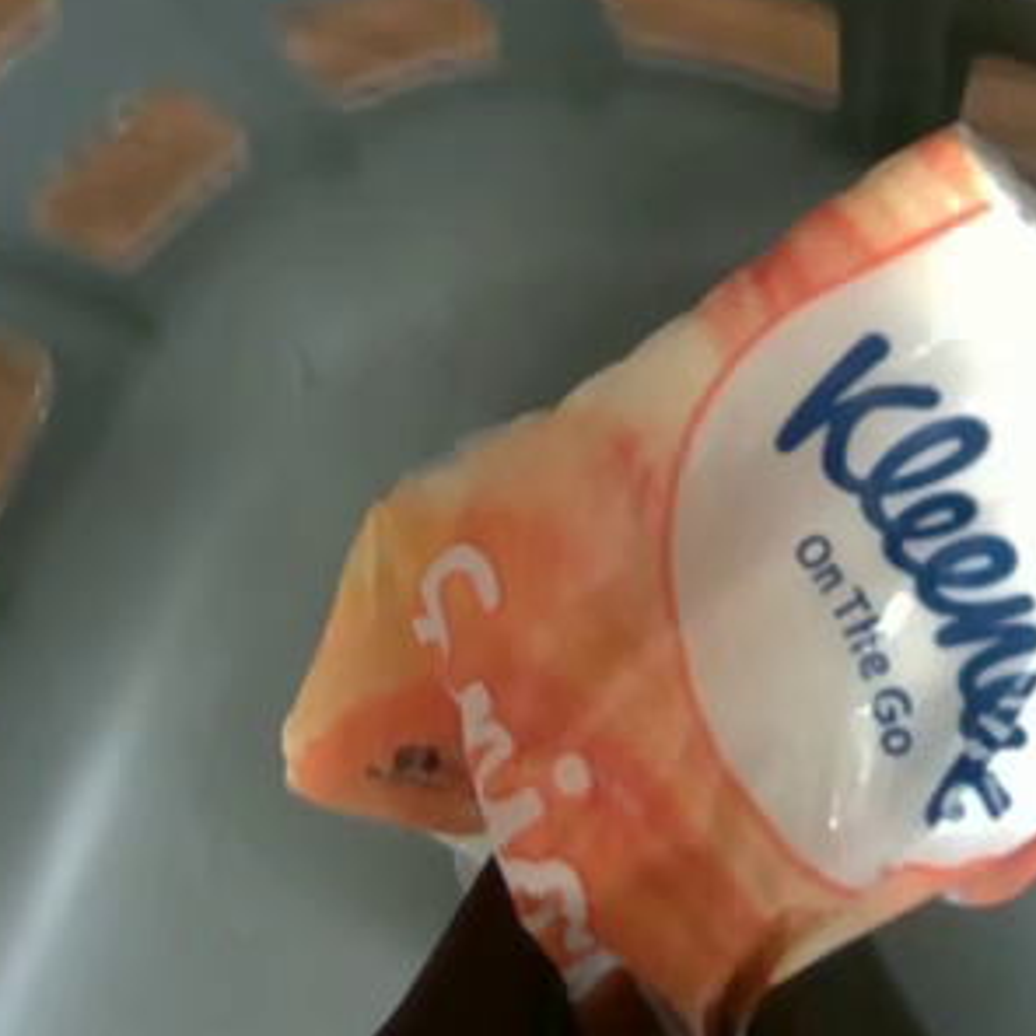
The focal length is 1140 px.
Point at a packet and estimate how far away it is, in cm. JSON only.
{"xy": [743, 645], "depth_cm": 6.8}
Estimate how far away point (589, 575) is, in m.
0.07
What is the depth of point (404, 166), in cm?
10.7
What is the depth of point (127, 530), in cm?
11.3
